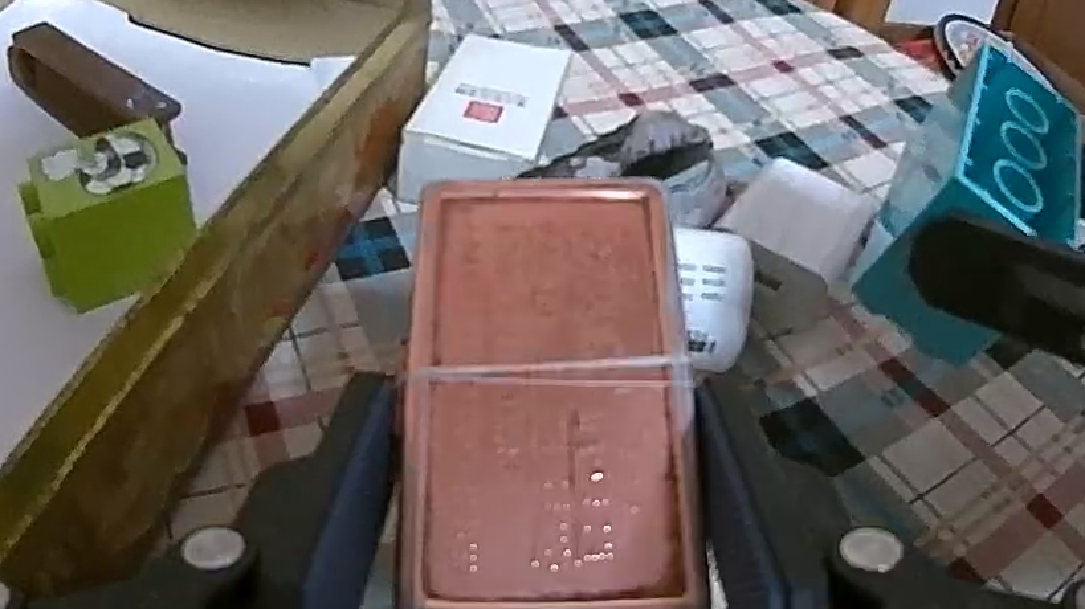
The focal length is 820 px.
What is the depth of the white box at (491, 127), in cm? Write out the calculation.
Physical size ≈ 4.0 cm
Edges: (421, 104), (540, 144)
Size in pixels = √((540 - 421)² + (144 - 104)²) = 126 px
Distance from the camera = focal length · physical size / size in pixels = 820 · 4.0 / 126 = 26.0 cm
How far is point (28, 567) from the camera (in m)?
0.10
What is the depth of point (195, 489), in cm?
16.0
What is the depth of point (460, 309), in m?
0.12
